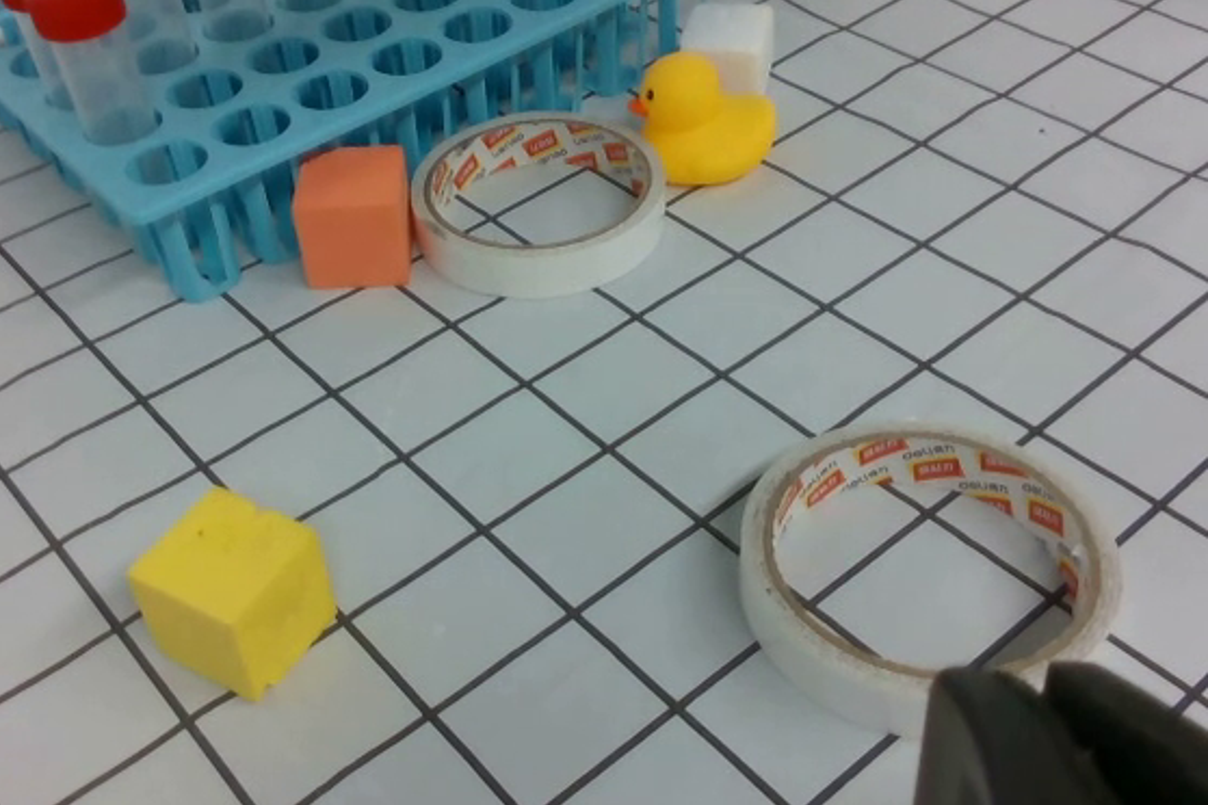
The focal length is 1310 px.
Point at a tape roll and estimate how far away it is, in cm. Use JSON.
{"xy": [574, 265], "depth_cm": 44.4}
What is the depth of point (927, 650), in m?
0.34
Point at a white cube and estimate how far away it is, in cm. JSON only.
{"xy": [734, 35], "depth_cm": 51.2}
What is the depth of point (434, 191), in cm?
47.8
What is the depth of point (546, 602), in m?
0.35
